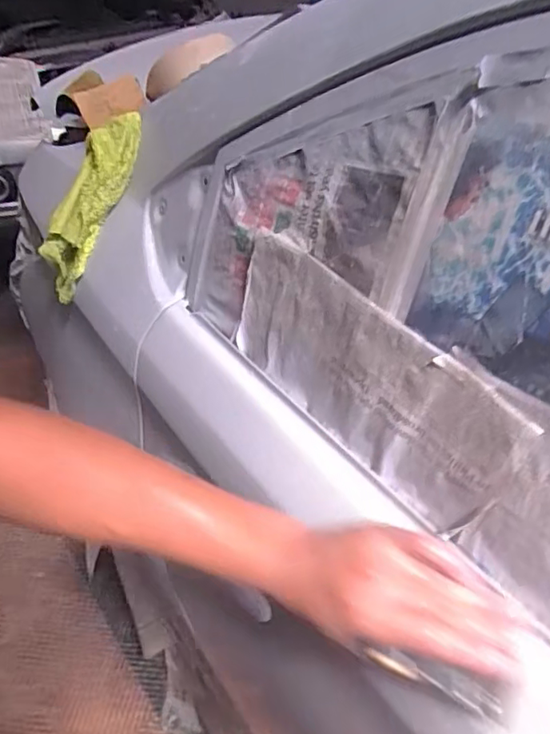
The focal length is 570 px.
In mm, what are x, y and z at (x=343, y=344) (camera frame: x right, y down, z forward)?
(57, -19, 475)

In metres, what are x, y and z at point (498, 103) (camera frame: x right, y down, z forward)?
(0.144, -0.171, 0.366)

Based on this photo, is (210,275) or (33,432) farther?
(210,275)

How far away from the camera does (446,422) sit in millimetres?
408

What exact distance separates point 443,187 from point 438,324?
0.096 m

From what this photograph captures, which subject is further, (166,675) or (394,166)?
(166,675)

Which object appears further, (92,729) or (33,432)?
(92,729)

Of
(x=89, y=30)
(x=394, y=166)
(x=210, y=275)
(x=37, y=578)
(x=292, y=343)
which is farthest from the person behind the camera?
(x=89, y=30)

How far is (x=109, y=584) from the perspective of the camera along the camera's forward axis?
4.833 feet

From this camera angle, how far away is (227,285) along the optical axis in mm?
614

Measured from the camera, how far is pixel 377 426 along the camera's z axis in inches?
17.88

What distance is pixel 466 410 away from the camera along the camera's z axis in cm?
39.1

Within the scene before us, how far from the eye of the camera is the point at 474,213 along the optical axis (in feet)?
1.246

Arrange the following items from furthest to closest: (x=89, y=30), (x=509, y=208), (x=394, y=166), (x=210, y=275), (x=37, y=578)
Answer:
1. (x=89, y=30)
2. (x=37, y=578)
3. (x=210, y=275)
4. (x=394, y=166)
5. (x=509, y=208)

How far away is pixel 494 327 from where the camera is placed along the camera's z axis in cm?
37.3

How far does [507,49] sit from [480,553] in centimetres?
33.6

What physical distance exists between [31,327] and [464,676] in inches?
47.89

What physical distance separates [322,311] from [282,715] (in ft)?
1.938

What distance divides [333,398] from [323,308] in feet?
0.258

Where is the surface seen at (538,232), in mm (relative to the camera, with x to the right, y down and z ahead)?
(162, -83, 348)

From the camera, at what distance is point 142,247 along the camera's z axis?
73.8 centimetres

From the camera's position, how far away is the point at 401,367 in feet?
1.401
